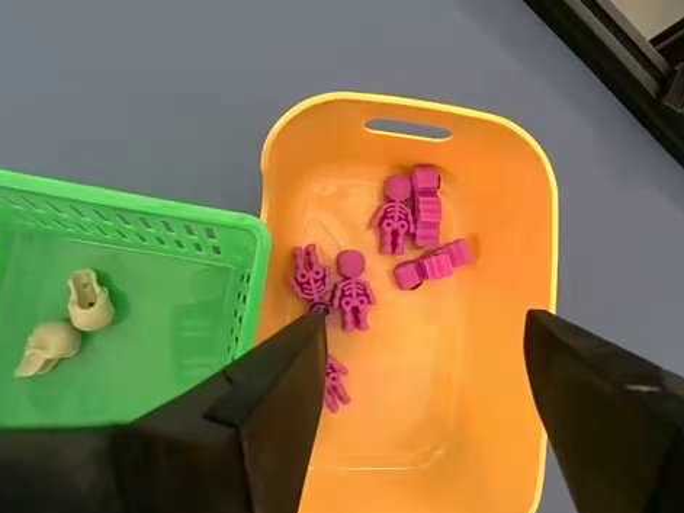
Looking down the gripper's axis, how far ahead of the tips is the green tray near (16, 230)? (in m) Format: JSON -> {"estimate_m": 0.074}
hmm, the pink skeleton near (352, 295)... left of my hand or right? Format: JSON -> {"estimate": "left"}
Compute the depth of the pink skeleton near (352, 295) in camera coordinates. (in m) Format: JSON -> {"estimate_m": 0.198}
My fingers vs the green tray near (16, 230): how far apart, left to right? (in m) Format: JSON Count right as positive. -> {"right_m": -0.148}
